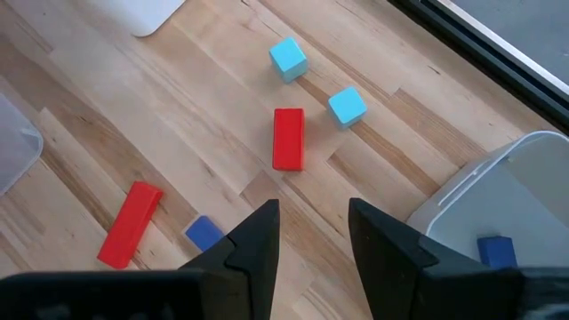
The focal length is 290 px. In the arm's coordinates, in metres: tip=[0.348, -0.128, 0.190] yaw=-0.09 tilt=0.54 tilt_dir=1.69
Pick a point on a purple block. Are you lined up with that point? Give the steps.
Purple block: pixel (495, 249)
Going straight down, the gripper lands at: (323, 210)
Error right in the image ~ 0.163 m
Error up in the image ~ -0.037 m
Image right, in the arm's axes = (cos(yaw), sin(yaw)) = (cos(-0.09), sin(-0.09)) = (0.996, -0.090)
Image up, in the arm's axes = (-sin(yaw), cos(yaw)) = (0.090, 0.996)
Move = error right * image right + error up * image up = 0.163 * (0.996, -0.090) + (-0.037) * (0.090, 0.996) = (0.159, -0.052) m
Goal = tip + move = (0.348, -0.128) + (0.159, -0.052) = (0.507, -0.180) m
Length of the move = sqrt(0.159**2 + (-0.052)**2) = 0.167 m
Lined up (within 0.02 m)? 0.167 >= 0.02, so no
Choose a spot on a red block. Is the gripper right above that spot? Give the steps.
Red block: pixel (288, 138)
Going straight down, the gripper lands at: (323, 210)
Error right in the image ~ -0.033 m
Error up in the image ~ 0.070 m
Image right, in the arm's axes = (cos(yaw), sin(yaw)) = (cos(-0.09), sin(-0.09)) = (0.996, -0.090)
Image up, in the arm's axes = (-sin(yaw), cos(yaw)) = (0.090, 0.996)
Move = error right * image right + error up * image up = -0.033 * (0.996, -0.090) + 0.070 * (0.090, 0.996) = (-0.027, 0.073) m
Goal = tip + move = (0.348, -0.128) + (-0.027, 0.073) = (0.321, -0.055) m
Length of the move = sqrt((-0.027)**2 + 0.073**2) = 0.078 m
Lined up (within 0.02 m)? 0.078 >= 0.02, so no
